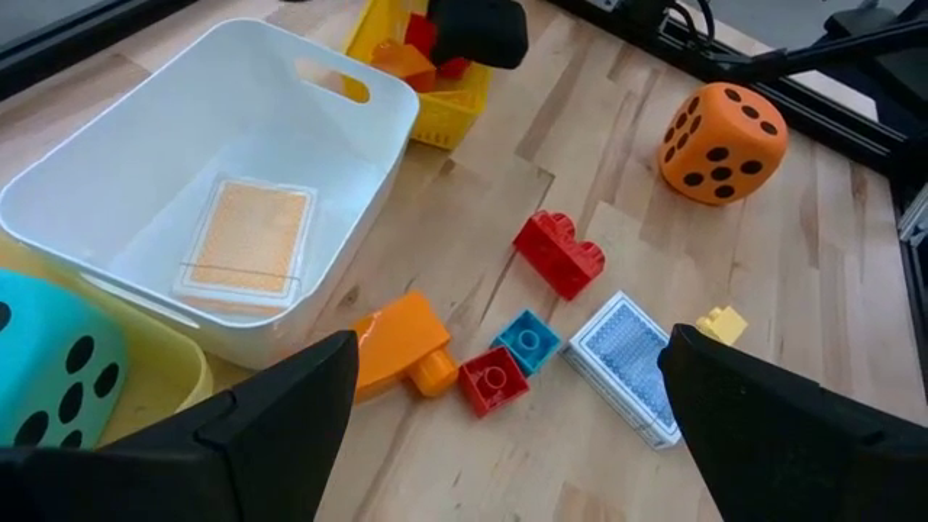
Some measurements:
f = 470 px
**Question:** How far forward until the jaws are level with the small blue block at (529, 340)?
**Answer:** 17.4 cm

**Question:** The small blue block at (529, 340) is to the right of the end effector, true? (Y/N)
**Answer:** Y

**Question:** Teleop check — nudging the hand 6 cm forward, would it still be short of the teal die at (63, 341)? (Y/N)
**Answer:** Y

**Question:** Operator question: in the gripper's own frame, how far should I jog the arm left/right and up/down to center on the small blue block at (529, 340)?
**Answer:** 2.9 cm to the right, 9.4 cm down

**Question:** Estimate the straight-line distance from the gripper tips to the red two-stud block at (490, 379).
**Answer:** 18.7 cm

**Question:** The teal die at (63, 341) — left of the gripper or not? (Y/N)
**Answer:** Y

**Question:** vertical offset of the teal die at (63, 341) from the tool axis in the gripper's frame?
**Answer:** 3.9 cm down

